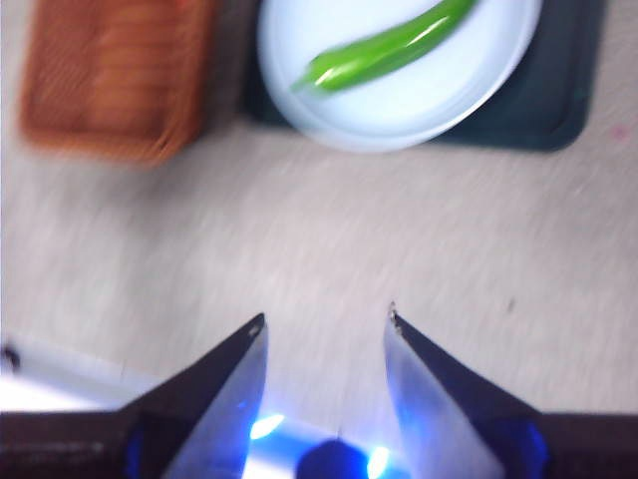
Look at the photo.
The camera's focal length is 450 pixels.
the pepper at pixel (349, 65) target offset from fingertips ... right by 0.017 m / up by 0.071 m / forward by 0.235 m
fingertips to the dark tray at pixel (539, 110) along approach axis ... 0.205 m
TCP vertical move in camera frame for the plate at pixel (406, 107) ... up
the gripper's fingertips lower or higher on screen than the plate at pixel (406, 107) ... lower
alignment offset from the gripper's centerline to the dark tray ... right by 0.146 m / up by 0.042 m
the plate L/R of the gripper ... right
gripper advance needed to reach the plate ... 0.237 m
